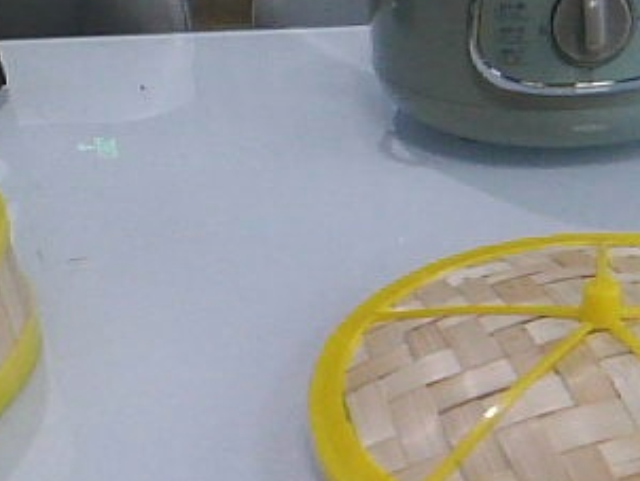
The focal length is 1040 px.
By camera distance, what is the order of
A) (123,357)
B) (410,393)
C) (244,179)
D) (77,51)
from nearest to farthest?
1. (410,393)
2. (123,357)
3. (244,179)
4. (77,51)

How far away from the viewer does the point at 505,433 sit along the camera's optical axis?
1.099 ft

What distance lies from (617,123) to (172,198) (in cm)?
25.1

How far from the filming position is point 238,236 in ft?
1.81

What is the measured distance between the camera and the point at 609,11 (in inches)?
20.55

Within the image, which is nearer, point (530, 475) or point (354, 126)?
point (530, 475)

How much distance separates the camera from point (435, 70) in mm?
585

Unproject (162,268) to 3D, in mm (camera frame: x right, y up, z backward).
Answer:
(-78, -14, -530)

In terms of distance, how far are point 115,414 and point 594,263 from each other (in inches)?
8.02

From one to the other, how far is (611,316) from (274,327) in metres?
0.16

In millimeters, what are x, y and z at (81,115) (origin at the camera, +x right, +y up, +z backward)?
(-162, 84, -740)

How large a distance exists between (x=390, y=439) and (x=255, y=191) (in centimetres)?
27.3

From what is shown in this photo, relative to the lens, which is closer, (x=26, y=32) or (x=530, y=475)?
(x=530, y=475)

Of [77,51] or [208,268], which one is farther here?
[77,51]

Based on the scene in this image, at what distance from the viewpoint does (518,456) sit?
327mm

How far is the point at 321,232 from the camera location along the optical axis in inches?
21.53

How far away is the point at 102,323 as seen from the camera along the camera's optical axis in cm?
48.7

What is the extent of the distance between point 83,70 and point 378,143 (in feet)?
0.96

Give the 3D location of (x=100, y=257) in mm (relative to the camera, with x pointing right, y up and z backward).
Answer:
(-112, -9, -547)

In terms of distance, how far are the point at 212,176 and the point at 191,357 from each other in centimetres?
19.2

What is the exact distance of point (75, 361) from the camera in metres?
0.46

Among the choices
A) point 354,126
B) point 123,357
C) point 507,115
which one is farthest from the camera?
point 354,126

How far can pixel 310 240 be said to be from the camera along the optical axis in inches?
21.20
